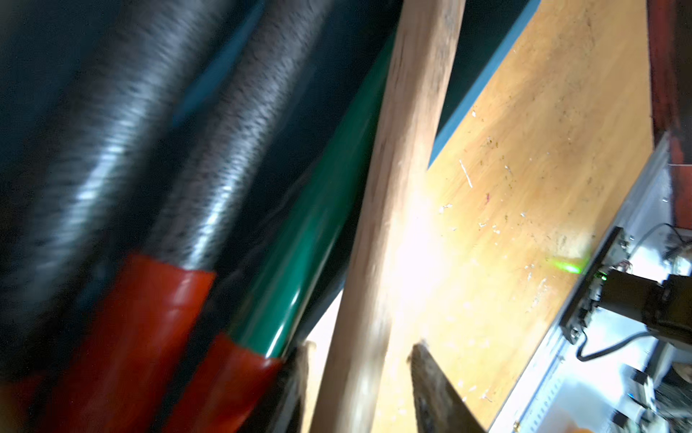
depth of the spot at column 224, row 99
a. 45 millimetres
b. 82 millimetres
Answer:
b
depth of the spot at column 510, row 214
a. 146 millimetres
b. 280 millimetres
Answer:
b
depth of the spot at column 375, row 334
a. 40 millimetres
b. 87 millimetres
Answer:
b
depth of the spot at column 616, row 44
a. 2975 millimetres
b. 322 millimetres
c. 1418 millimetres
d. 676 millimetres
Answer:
b
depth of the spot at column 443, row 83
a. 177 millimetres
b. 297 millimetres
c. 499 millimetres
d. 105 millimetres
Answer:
d
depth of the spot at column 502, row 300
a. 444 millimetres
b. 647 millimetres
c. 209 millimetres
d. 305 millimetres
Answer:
d
